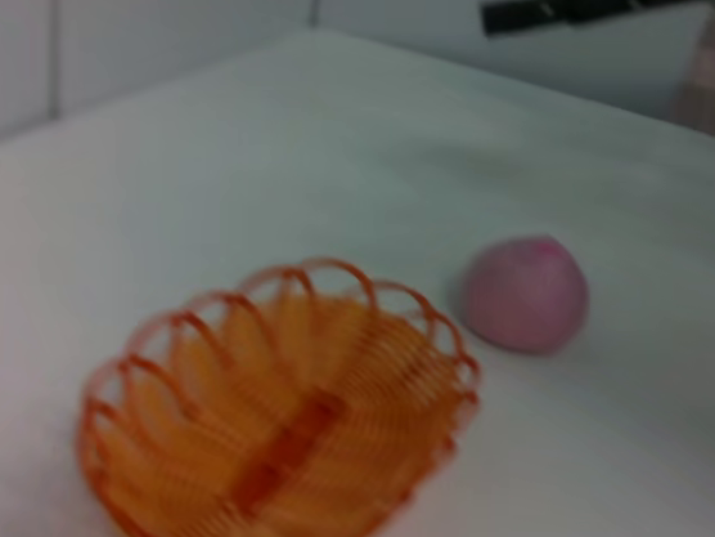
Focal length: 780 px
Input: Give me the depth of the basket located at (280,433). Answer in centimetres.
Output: 31.4
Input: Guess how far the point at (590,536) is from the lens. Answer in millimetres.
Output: 316
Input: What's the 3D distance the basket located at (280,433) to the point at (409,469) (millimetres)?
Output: 60
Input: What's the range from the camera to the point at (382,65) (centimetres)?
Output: 79.1
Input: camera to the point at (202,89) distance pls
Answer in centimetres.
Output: 65.0
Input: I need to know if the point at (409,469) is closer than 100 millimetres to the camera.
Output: no
